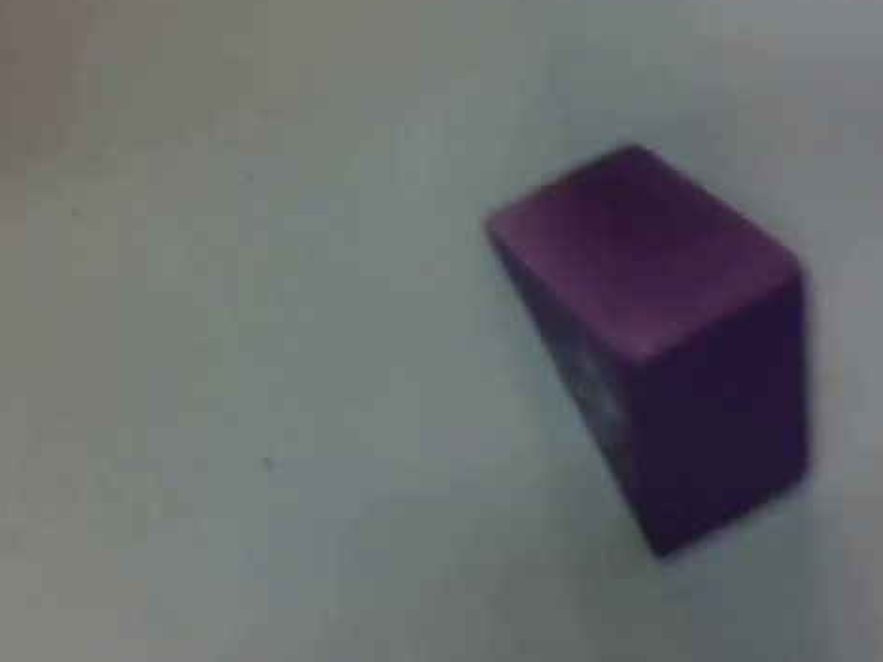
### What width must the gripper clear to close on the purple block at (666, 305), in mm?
That'd be about 39 mm.

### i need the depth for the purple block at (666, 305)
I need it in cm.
Somewhere near 15.6 cm.

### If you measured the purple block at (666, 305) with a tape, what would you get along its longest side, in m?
It comes to about 0.061 m.

